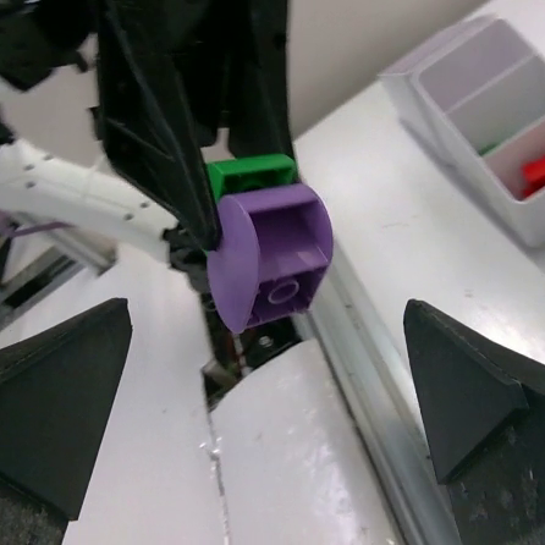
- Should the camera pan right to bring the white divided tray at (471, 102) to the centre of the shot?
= yes
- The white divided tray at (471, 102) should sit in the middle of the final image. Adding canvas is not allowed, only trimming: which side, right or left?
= left
